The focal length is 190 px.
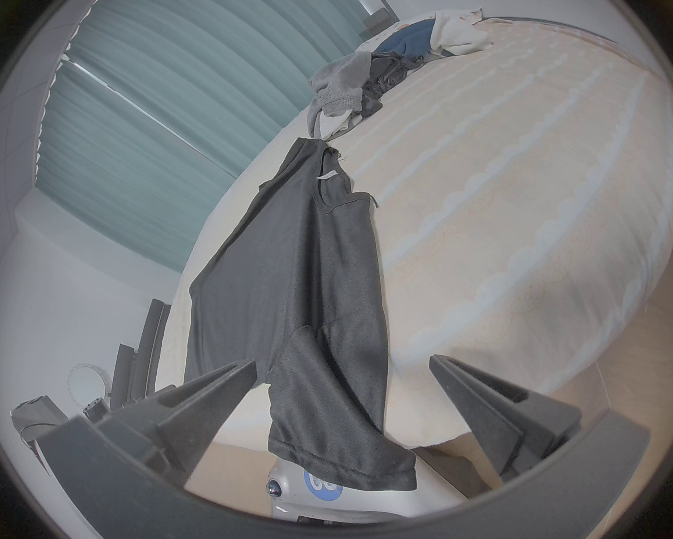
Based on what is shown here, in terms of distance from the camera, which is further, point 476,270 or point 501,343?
point 476,270

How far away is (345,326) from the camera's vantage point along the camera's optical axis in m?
0.159

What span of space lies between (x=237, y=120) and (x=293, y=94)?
0.471m

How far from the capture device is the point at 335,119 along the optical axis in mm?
329

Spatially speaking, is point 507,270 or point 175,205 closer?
point 507,270

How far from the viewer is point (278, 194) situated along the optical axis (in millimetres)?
409

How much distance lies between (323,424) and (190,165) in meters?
1.980

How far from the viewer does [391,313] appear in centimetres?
14.3

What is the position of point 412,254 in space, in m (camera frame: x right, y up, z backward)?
(0.063, 0.012, -0.152)

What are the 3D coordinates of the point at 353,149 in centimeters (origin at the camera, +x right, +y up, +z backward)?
(2.9, 20.4, -29.1)

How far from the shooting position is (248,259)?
0.356 meters

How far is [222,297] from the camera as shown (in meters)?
0.368

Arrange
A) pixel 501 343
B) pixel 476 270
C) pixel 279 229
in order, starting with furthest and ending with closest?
pixel 279 229
pixel 476 270
pixel 501 343

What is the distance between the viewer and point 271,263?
288mm

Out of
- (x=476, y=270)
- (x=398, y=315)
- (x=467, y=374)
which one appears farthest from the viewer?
(x=398, y=315)

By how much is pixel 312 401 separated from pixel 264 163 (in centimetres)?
88.5

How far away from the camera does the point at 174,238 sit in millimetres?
1757

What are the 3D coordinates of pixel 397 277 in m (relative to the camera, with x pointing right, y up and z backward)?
(0.050, -0.006, -0.152)

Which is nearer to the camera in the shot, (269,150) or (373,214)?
(373,214)

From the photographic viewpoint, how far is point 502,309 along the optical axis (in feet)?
0.310

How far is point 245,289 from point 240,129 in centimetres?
155.7

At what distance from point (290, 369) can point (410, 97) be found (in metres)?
0.463

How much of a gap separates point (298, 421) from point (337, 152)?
15.44 inches
